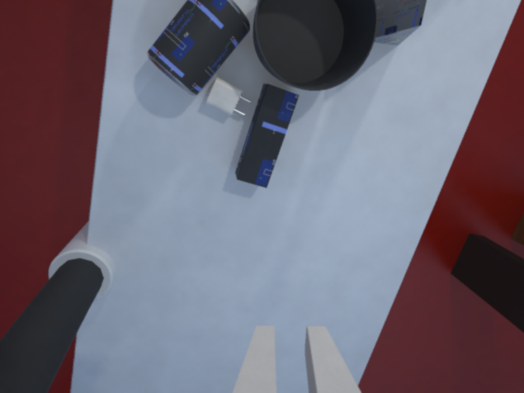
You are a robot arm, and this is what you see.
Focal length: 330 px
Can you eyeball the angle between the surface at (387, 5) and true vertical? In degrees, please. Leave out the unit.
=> 0
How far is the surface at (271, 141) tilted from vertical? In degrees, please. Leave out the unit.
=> 90
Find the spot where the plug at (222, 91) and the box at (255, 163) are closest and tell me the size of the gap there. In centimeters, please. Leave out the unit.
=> 1.1
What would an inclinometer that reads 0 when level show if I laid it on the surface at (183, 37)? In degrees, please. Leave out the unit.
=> 18
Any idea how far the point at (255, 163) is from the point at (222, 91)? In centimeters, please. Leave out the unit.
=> 10.5
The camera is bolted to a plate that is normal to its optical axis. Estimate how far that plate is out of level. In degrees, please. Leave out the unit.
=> 21
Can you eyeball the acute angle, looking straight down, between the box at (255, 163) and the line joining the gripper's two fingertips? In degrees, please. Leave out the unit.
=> 71
